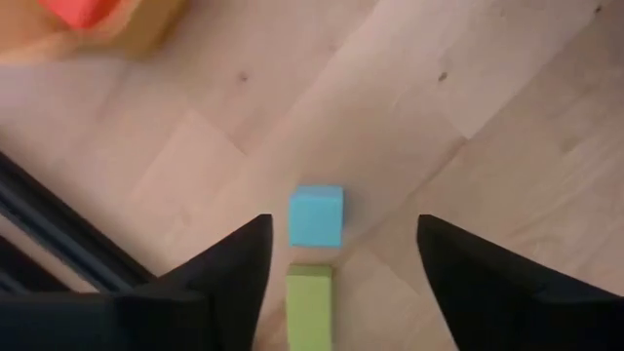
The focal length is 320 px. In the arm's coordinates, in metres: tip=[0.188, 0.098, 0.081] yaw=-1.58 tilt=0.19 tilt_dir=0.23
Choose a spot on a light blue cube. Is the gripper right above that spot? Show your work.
Light blue cube: pixel (317, 214)
Going straight down, the gripper lands at: (338, 191)
Offset right in the image: about -0.012 m
Offset up in the image: about -0.011 m
Image right, in the arm's axes = (cos(yaw), sin(yaw)) = (cos(-1.58), sin(-1.58)) = (-0.009, -1.000)
Image up, in the arm's axes = (-sin(yaw), cos(yaw)) = (1.000, -0.009)
Move = offset right * image right + offset up * image up = -0.012 * (-0.009, -1.000) + (-0.011) * (1.000, -0.009) = (-0.011, 0.012) m
Target = tip + move = (0.188, 0.098) + (-0.011, 0.012) = (0.177, 0.110) m
Length of the move = sqrt((-0.011)^2 + 0.012^2) = 0.016 m
Lined up (within 0.02 m)? 0.016 < 0.02, so yes
